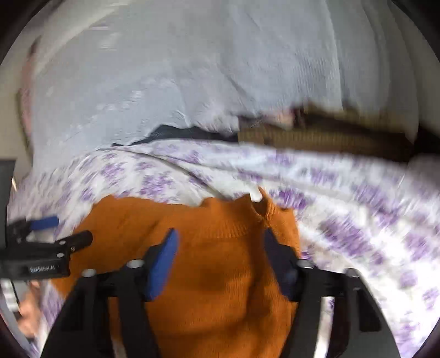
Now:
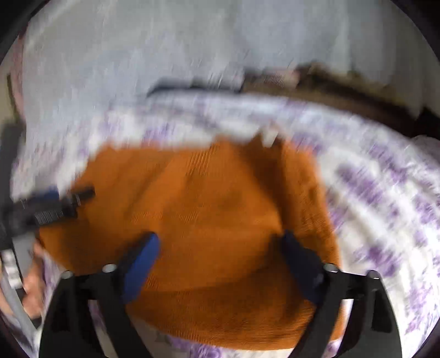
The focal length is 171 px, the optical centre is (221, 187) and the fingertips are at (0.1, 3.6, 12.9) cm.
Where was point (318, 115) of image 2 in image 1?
[307, 165]
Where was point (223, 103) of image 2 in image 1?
[217, 153]
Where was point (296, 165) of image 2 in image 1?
[280, 225]
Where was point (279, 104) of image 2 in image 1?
[269, 156]
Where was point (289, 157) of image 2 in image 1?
[274, 217]
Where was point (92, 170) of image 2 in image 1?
[95, 214]
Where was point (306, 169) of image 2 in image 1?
[289, 228]
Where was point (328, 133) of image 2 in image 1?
[316, 184]
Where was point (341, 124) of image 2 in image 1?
[331, 171]
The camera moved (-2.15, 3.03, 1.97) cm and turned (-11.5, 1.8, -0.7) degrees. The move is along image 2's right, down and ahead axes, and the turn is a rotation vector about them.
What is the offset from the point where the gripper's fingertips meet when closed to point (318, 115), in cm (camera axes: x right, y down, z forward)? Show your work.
In image 1: (307, 165)
Lens distortion: too large to triangulate
Depth: about 22.2 cm
Right of the camera: about 15.6 cm
Down from the camera: about -11.4 cm
Offset = (right, down, depth) - fingertips = (15.6, -11.4, 22.2) - (0.1, 3.6, 12.9) = (15.5, -15.0, 9.3) cm
Would the fingertips close on that exact spot? no
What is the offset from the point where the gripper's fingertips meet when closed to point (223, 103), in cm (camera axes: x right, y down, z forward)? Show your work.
In image 1: (217, 153)
Lens distortion: too large to triangulate
Depth: about 26.3 cm
Right of the camera: about 0.4 cm
Down from the camera: about -14.2 cm
Offset = (right, down, depth) - fingertips = (0.4, -14.2, 26.3) - (0.1, 3.6, 12.9) = (0.3, -17.8, 13.4) cm
Would the fingertips close on that exact spot? no
